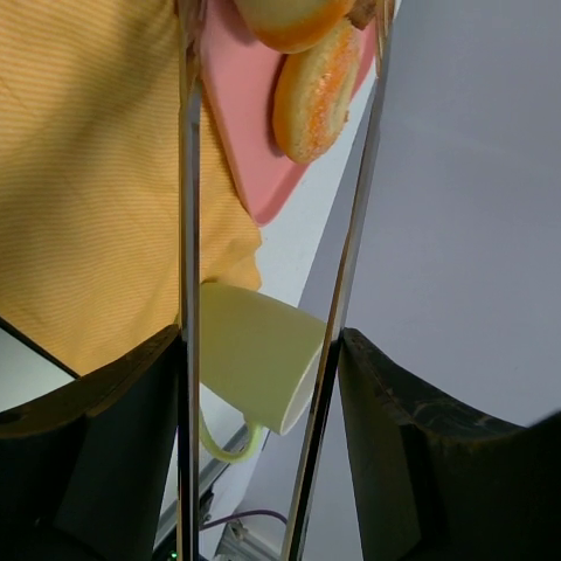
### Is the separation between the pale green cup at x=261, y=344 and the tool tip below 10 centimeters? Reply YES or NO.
NO

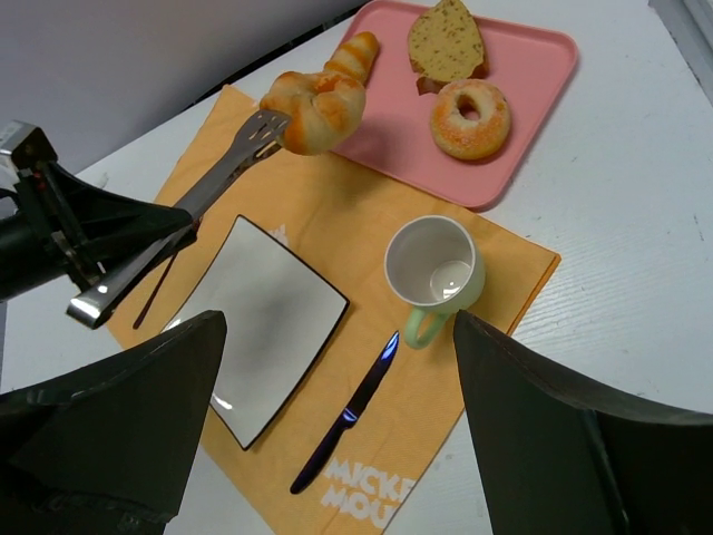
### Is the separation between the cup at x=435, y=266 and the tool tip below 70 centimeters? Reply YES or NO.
YES

